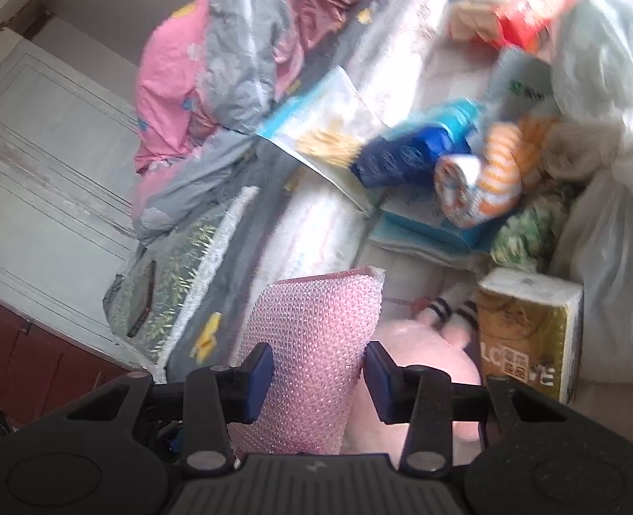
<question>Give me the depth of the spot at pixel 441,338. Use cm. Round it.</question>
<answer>20 centimetres or so.</answer>
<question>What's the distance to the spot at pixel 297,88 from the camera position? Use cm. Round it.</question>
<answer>Approximately 84 centimetres.</answer>
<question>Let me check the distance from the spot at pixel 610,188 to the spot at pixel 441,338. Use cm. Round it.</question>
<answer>About 12 centimetres.</answer>
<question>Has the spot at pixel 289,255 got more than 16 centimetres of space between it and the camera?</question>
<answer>yes</answer>
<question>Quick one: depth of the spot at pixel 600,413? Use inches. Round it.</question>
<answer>Estimated at 6 inches.</answer>
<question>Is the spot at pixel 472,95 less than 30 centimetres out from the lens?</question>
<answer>no</answer>
